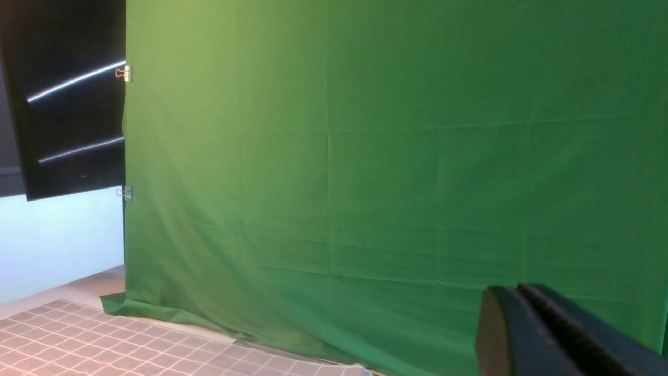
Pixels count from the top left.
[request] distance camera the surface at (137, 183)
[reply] about 1.023 m
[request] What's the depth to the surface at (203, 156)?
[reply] about 0.932 m
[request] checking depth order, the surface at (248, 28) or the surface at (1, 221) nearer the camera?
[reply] the surface at (248, 28)
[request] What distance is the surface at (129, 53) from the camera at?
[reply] about 0.969 m
